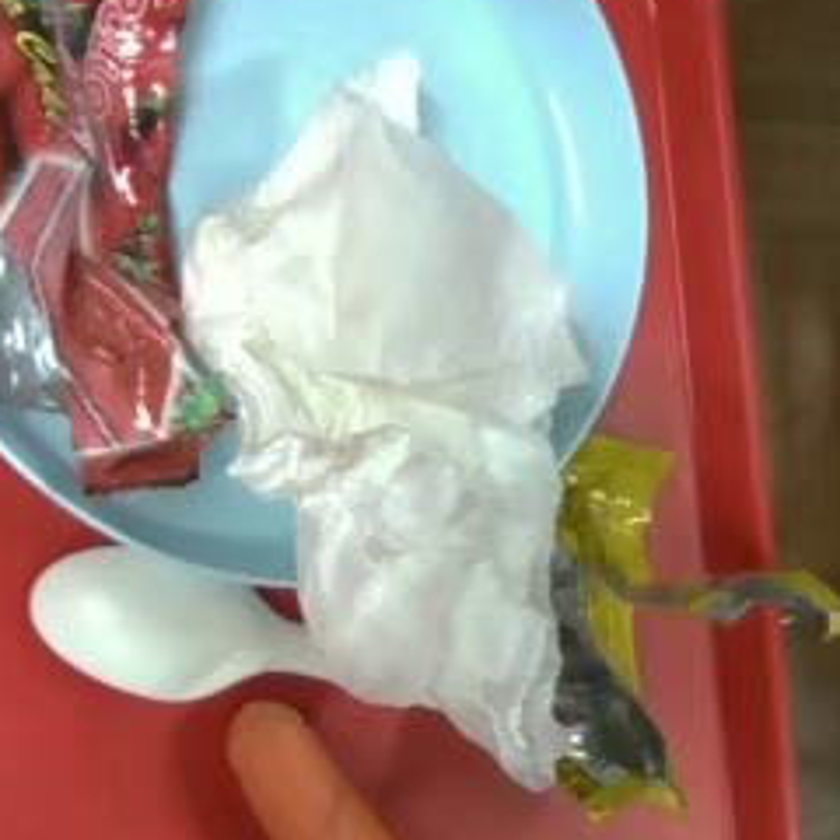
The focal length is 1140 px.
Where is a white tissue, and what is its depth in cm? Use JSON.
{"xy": [376, 292], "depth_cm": 22.7}
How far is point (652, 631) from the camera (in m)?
0.338
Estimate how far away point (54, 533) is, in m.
0.245
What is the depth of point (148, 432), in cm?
22.6
